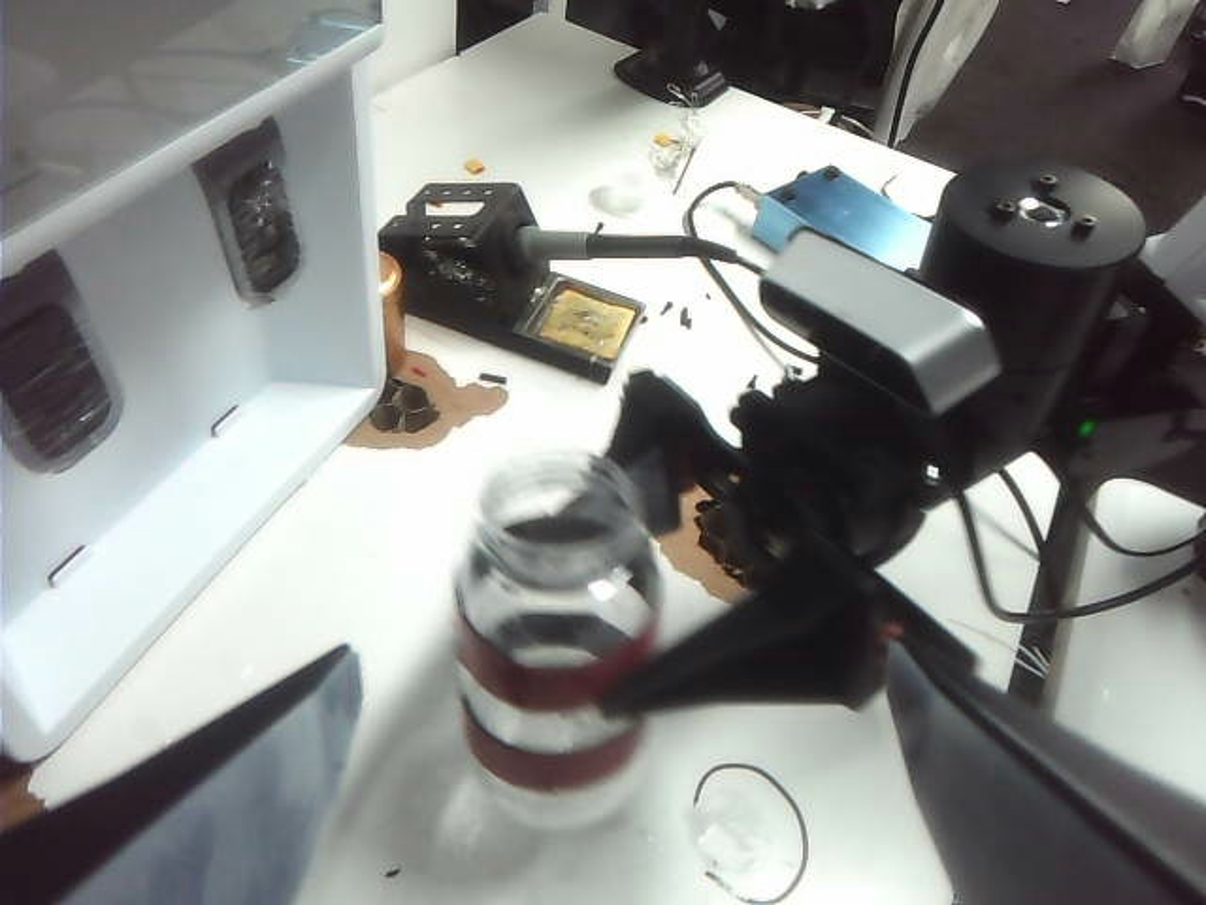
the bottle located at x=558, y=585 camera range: 23 cm
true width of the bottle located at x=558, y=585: 6 cm
